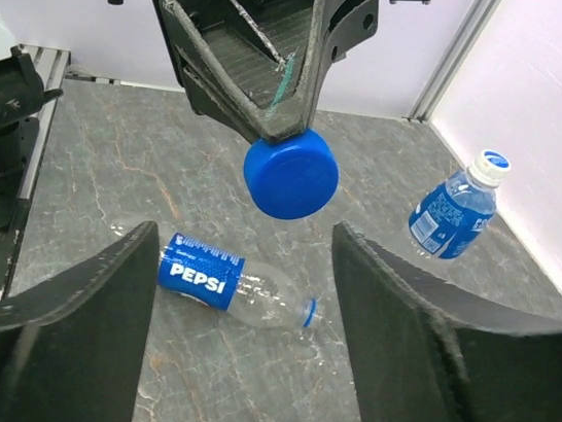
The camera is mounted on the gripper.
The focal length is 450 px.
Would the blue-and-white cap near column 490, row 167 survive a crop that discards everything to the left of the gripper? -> yes
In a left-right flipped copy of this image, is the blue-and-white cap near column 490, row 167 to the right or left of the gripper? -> left
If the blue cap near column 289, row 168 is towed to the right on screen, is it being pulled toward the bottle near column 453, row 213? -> yes
